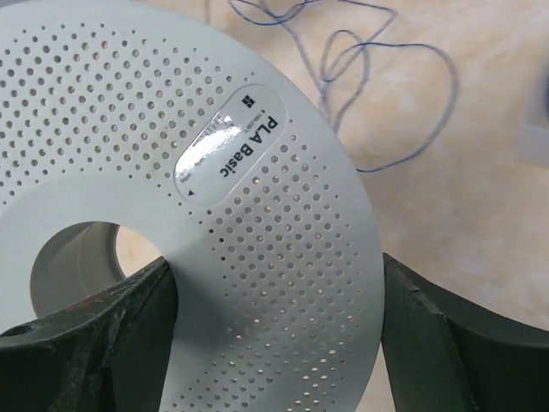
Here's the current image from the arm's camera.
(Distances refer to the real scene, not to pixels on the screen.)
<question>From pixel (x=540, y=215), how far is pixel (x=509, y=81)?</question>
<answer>About 112 mm.</answer>
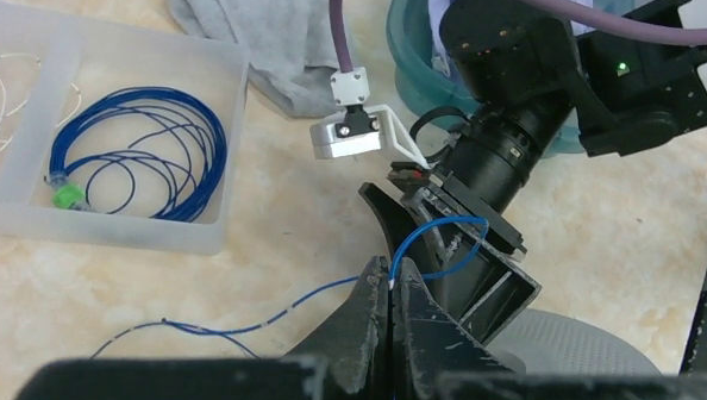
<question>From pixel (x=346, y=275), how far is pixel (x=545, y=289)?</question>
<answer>About 185 mm.</answer>
